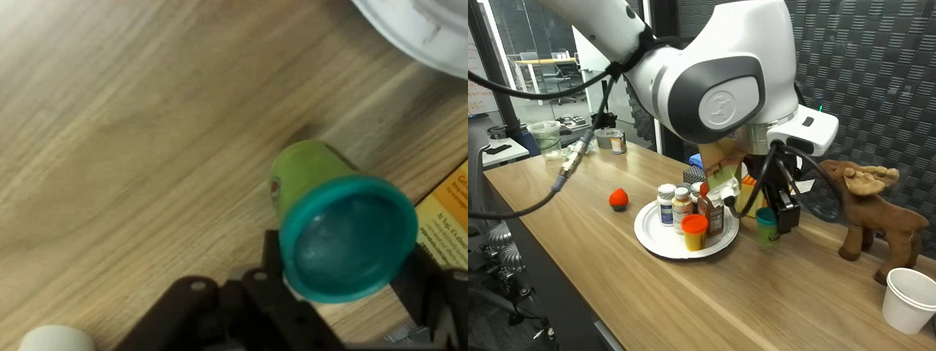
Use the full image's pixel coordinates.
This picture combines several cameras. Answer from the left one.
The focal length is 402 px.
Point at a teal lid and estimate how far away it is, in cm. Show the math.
Position in the image: (350, 241)
Edges: (280, 251), (417, 224)
Span in the image = √((417 − 280)² + (251 − 224)²) = 140 px
Physical span ≈ 4.9 cm
Distance = focal length × physical span ÷ span in the image = 402 × 4.9 ÷ 140 = 14.1 cm
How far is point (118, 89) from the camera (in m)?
0.179
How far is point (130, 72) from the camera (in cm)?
17.6
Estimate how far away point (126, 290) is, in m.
0.247
